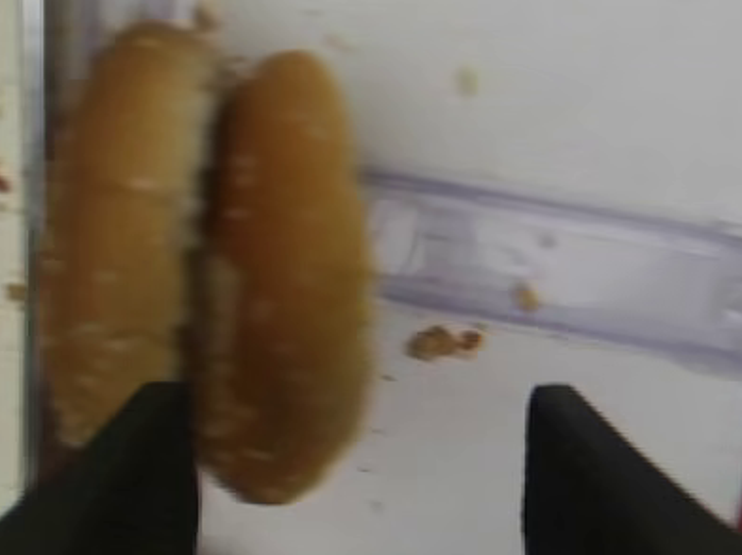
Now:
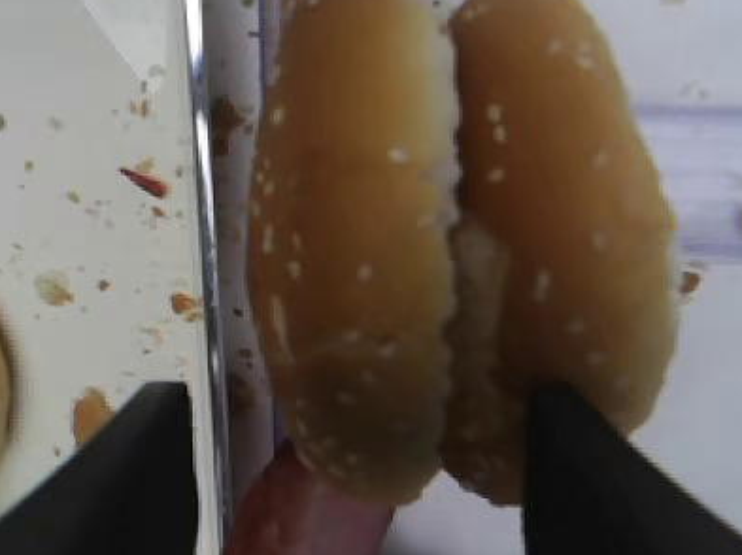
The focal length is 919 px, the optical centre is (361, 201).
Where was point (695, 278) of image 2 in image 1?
[477, 337]
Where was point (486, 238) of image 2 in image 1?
[228, 266]
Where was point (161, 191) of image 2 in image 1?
[4, 188]
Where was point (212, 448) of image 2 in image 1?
[23, 431]
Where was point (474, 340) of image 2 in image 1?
[204, 350]
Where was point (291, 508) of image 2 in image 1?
hidden
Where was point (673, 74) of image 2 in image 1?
[467, 155]
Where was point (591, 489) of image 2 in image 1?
on the gripper
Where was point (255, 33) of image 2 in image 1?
hidden
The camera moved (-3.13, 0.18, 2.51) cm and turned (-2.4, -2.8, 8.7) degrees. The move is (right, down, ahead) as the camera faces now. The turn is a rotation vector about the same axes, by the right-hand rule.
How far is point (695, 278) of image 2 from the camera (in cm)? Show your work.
Same point in image 1: (477, 337)
Lens distortion: small
Without the rotation = (477, 337) rotated by (2.4, 2.8, -8.7) degrees = (539, 276)
Shift in x = 539 - 695 = -156 px
Pixels from centre = 539 - 361 = 178 px
Depth = (focal length * move right - pixels from centre * move ahead) / shift = (919 * (-3.13) - 178 * 2.51) / (-156) = (-2876.47 - 446.78) / (-156) = -3323.25 / (-156) = 21.3 cm
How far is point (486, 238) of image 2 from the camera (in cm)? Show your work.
Same point in image 1: (228, 266)
Lens distortion: small
Without the rotation = (228, 266) rotated by (2.4, 2.8, -8.7) degrees = (282, 243)
Shift in x = 282 - 486 = -204 px
Pixels from centre = 282 - 361 = -79 px
Depth = (focal length * move right - pixels from centre * move ahead) / shift = (919 * (-3.13) - (-79) * 2.51) / (-204) = (-2876.47 - (-198.29)) / (-204) = -2678.18 / (-204) = 13.1 cm
